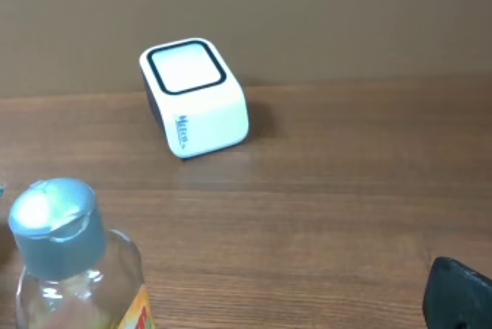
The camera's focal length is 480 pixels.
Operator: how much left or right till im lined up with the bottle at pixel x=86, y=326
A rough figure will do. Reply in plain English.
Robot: 4 cm left, more or less.
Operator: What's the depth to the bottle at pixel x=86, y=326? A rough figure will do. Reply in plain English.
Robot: Looks like 18 cm.
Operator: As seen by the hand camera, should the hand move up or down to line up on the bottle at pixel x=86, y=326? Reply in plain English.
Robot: Camera frame says down.
